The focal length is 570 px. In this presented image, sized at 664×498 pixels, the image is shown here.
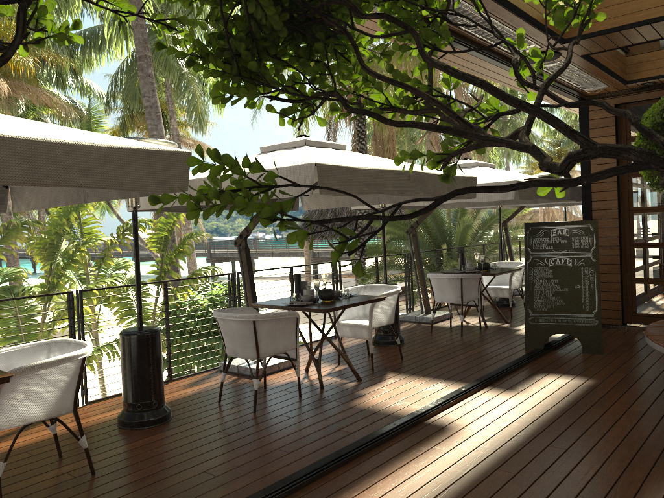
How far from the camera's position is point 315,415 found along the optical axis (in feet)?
14.4

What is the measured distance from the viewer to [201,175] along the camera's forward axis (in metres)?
4.78

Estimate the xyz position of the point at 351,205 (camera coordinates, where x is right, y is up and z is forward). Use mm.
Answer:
(228, 379, 6641)

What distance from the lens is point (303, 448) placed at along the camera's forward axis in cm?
376

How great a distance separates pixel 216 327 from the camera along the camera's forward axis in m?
11.5

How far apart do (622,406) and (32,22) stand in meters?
4.61

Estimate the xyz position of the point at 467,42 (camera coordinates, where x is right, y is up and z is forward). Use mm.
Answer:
(1143, 1645, 4836)

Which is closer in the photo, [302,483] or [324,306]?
[302,483]

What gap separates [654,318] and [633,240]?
1.01 m

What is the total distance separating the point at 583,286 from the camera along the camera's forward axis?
6.18 m

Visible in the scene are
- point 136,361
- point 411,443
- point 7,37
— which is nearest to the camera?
point 411,443

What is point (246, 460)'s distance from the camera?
3600mm

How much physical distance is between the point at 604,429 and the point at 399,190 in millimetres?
2223

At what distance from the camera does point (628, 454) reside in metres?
3.44

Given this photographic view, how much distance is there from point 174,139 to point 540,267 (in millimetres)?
20901

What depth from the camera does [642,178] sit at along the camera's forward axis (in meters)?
7.24

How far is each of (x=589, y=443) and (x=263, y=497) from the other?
82.0 inches

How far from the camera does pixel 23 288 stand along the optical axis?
387 inches

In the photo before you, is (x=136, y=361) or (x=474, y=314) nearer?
(x=136, y=361)

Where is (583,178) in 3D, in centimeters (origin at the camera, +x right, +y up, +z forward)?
(27, 6, 61)

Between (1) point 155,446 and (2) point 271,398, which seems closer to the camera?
(1) point 155,446

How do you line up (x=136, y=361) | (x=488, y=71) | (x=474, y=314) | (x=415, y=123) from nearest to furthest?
(x=415, y=123), (x=136, y=361), (x=488, y=71), (x=474, y=314)

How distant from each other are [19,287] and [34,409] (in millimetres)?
7647
